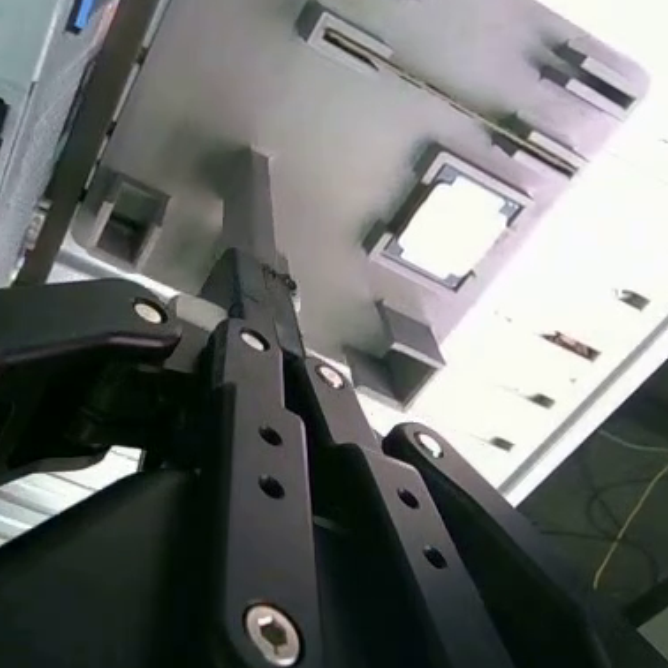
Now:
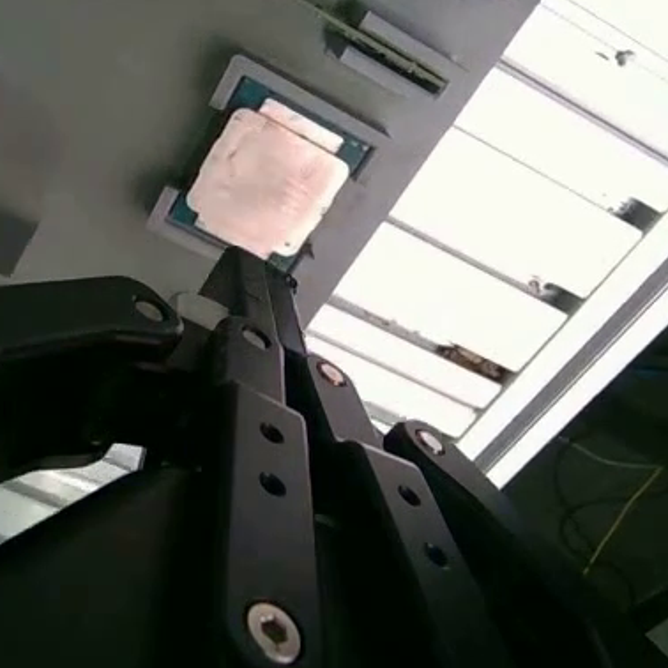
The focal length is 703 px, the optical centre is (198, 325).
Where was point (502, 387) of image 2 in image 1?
[591, 364]
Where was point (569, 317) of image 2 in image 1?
[640, 311]
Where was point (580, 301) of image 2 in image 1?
[647, 301]
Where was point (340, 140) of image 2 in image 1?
[502, 202]
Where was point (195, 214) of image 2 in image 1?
[403, 249]
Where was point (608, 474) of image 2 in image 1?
[633, 457]
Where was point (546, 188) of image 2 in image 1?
[628, 227]
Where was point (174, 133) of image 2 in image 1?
[389, 197]
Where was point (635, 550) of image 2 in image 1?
[658, 528]
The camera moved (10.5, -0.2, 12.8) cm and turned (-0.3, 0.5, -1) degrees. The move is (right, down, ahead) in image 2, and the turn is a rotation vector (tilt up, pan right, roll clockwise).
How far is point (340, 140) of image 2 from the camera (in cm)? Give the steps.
Same point in image 1: (502, 202)
Lens distortion: small
Without the rotation = (502, 202) rotated by (0.3, -0.5, 1) degrees = (497, 204)
Shift in x = 497 − 340 = 157 px
Pixels from centre = 497 − 198 = 299 px
Depth = (focal length × move right − pixels from centre × move ahead) ÷ shift = (703 × 10.5 − 299 × 12.8) ÷ 157 = (7381.5 − 3827.2) ÷ 157 = 3554.3 ÷ 157 = 22.6 cm
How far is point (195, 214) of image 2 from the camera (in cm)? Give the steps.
Same point in image 1: (403, 249)
Lens distortion: small
Without the rotation = (403, 249) rotated by (0.3, -0.5, 1) degrees = (398, 249)
Shift in x = 398 − 195 = 203 px
Pixels from centre = 398 − 198 = 200 px
Depth = (focal length × move right − pixels from centre × move ahead) ÷ shift = (703 × 10.5 − 200 × 12.8) ÷ 203 = (7381.5 − 2560) ÷ 203 = 4821.5 ÷ 203 = 23.8 cm
